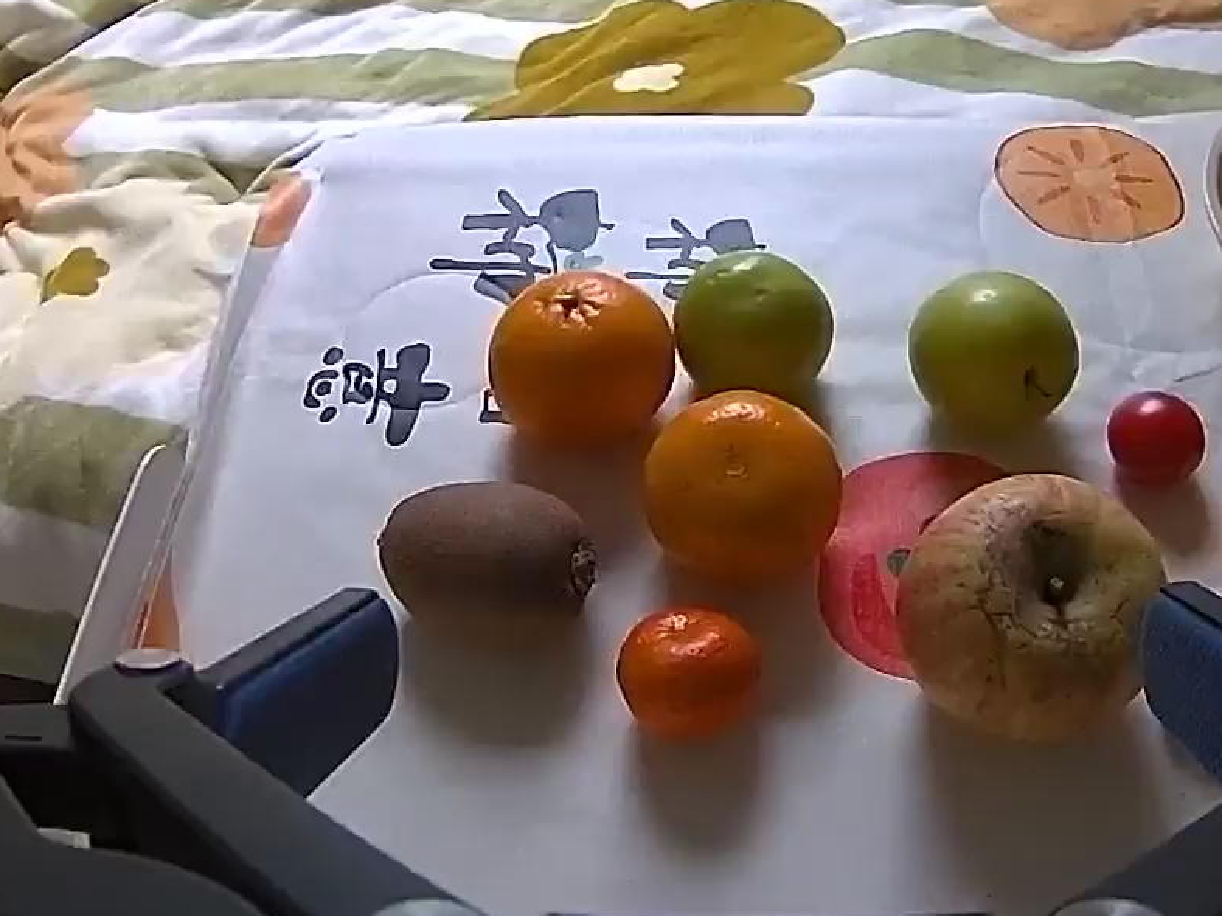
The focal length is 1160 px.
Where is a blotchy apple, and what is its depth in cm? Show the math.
Position in the image: (1024, 592)
Opposite edges: (996, 734), (1055, 475)
Size in pixels = √((1055 − 996)² + (734 − 475)²) = 266 px
Actual size ≈ 6.8 cm
Distance = focal length × actual size / size in pixels = 1160 × 6.8 / 266 = 29.7 cm
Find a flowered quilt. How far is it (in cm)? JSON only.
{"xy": [41, 59], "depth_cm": 91.7}
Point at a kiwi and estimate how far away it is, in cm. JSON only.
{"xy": [463, 550], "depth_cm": 31.0}
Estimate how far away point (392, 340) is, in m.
0.412
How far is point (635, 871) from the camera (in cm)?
27.8
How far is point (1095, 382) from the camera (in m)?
0.398
